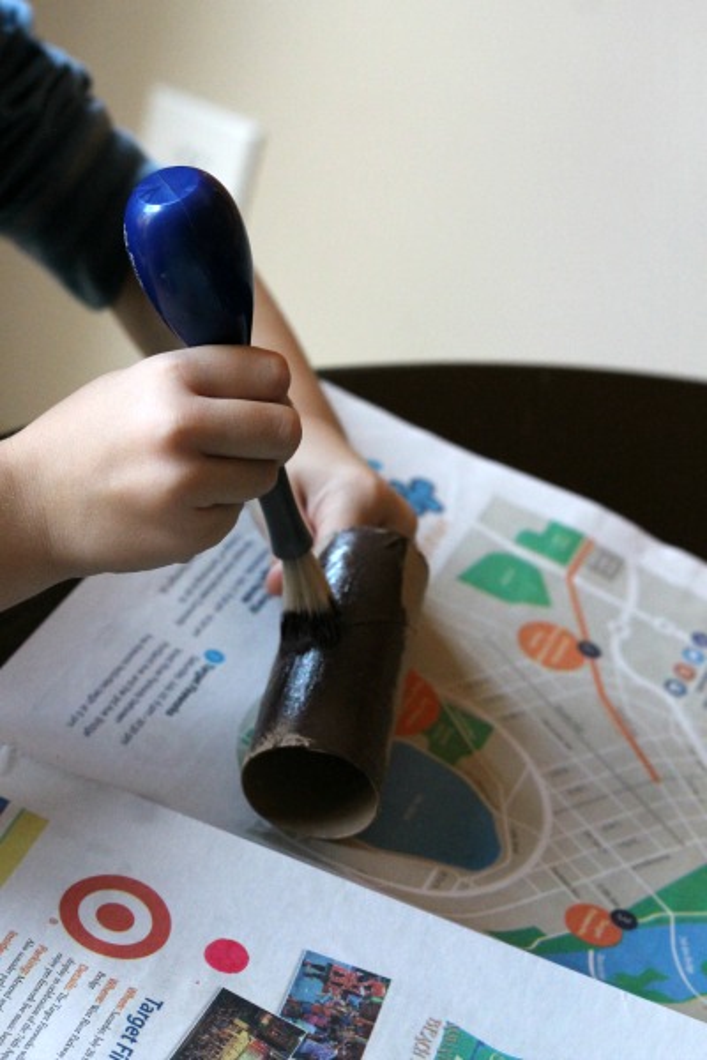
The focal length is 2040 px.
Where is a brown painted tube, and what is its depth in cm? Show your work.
Pixel: (340, 693)
Edges: (294, 831), (389, 530)
Apparent size = sqrt((389 - 294)**2 + (831 - 530)**2) = 316 px
Real size ~ 9.4 cm
Depth = focal length * real size / apparent size = 2040 * 9.4 / 316 = 60.7 cm
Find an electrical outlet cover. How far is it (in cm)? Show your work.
Pixel: (204, 138)
Edges: (147, 103), (255, 170)
Apparent size = sqrt((255 - 147)**2 + (170 - 103)**2) = 127 px
Real size ~ 7.7 cm
Depth = focal length * real size / apparent size = 2040 * 7.7 / 127 = 123.7 cm
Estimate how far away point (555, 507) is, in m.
0.756
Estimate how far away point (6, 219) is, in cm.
79.1
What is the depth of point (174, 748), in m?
0.628
